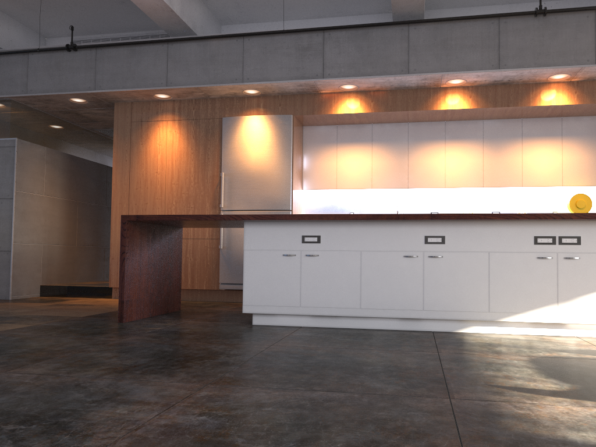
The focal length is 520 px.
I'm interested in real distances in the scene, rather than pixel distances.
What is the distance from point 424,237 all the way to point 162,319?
2546 millimetres

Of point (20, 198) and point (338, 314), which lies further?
point (20, 198)

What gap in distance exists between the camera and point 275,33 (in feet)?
20.2

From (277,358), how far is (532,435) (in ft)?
5.28

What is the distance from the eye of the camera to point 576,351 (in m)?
3.38

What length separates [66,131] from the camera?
320 inches

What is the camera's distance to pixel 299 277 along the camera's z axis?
4.43 meters

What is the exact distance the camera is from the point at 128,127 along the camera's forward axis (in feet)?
23.3

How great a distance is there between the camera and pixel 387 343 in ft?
11.9

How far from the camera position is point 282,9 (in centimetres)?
700

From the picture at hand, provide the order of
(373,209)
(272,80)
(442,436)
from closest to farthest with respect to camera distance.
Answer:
(442,436)
(272,80)
(373,209)

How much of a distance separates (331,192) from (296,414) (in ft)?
18.2

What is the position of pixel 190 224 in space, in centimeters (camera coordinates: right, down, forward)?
(-130, -10, 517)

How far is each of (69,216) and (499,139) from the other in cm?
638

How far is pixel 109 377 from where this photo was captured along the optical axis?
2.53 m

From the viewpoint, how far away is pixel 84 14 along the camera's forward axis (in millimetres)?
7241

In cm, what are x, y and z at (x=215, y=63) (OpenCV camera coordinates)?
(-130, -212, 640)

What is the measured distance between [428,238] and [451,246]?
0.20 meters

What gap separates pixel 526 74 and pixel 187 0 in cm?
418

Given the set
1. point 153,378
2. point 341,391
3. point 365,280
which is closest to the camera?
point 341,391

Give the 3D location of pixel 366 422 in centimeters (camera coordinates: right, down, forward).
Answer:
(17, 69, 188)

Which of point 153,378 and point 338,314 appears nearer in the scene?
point 153,378

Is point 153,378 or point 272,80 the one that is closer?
point 153,378
